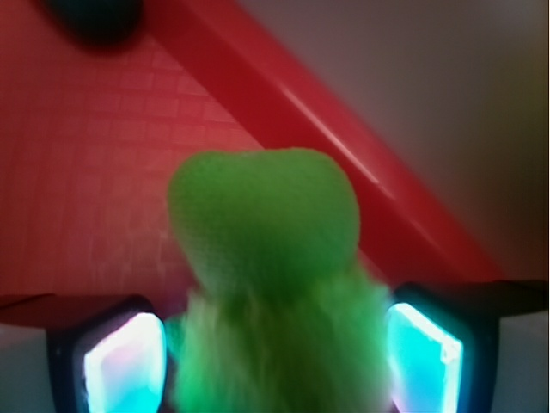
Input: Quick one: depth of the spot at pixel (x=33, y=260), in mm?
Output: 90
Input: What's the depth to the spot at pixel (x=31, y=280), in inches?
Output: 3.5
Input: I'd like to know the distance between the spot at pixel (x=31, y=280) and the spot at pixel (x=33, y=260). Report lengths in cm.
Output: 0.7
